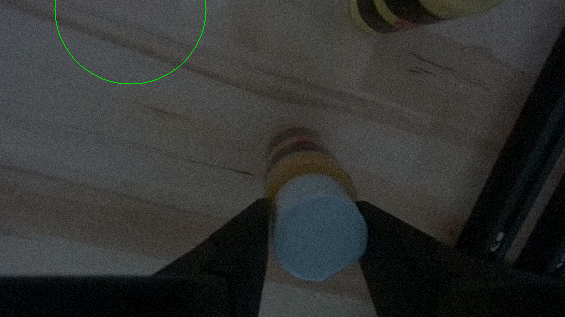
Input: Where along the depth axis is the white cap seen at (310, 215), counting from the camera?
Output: 9.0 cm.
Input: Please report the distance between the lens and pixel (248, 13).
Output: 16.3 cm.
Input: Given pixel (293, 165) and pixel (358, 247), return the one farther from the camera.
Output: Pixel (293, 165).
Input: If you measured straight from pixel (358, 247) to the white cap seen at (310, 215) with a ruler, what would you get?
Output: 1.7 cm.
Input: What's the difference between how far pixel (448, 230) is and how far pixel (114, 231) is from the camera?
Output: 3.5 cm.
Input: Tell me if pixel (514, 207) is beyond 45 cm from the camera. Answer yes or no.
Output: No.
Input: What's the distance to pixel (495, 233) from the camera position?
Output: 20.3 cm.
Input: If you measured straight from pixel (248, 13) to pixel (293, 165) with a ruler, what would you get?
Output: 8.9 cm.
